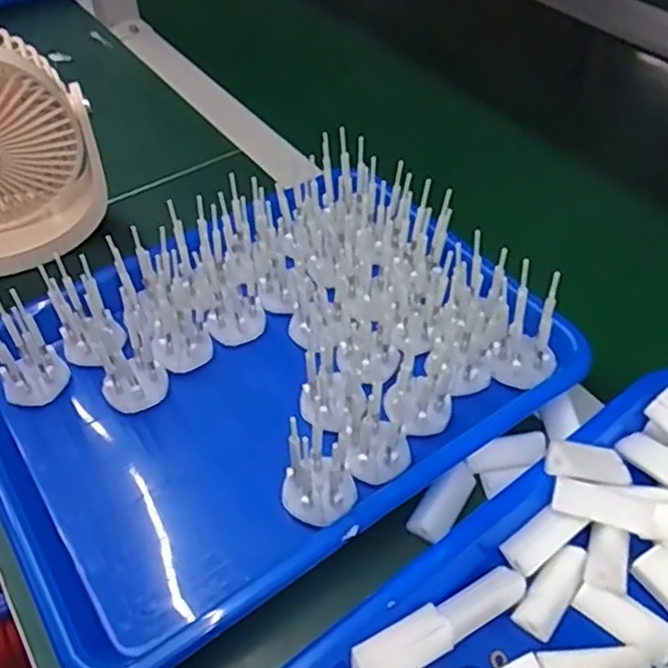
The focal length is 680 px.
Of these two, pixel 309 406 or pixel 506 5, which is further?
pixel 506 5

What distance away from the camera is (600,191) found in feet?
3.957

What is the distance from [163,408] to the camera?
1.369ft

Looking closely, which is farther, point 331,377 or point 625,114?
point 625,114

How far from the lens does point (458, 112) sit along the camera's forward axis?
1.183m

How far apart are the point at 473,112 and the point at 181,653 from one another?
42.43 inches

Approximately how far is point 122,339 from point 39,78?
0.569ft

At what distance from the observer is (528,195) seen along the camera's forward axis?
1188 millimetres

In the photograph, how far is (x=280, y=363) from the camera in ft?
1.442

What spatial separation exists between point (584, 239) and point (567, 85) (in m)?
0.274

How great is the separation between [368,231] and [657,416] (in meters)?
0.209

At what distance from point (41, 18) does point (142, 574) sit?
2.210 feet

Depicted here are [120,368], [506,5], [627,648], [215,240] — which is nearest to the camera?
[627,648]

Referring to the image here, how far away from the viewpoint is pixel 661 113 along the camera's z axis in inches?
46.24

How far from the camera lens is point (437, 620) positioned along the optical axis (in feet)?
1.060

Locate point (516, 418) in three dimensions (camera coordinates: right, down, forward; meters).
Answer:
(0.101, 0.047, 0.388)

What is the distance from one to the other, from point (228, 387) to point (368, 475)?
0.353ft

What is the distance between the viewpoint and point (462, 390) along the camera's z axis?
420 mm

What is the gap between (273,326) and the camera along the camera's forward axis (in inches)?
17.83

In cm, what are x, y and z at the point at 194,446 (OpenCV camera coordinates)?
(-8.3, 6.7, 40.4)

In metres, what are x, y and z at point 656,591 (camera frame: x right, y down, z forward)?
(0.153, 0.122, 0.337)

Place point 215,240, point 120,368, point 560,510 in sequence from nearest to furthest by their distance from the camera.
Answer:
point 560,510, point 120,368, point 215,240

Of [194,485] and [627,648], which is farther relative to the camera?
[194,485]
